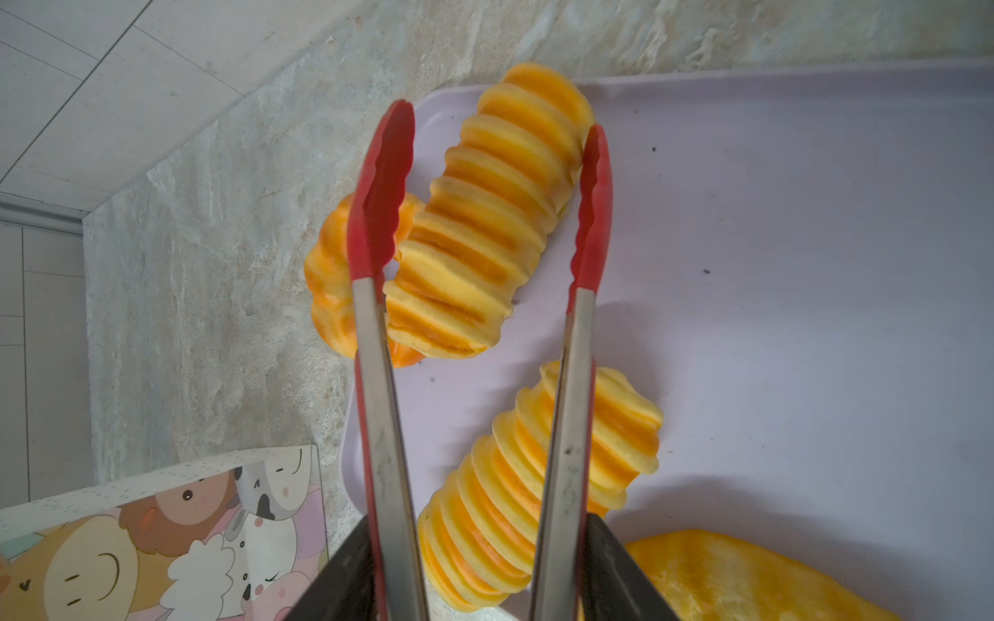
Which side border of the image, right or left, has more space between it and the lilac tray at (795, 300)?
Left.
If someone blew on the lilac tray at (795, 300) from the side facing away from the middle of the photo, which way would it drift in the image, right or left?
Left.
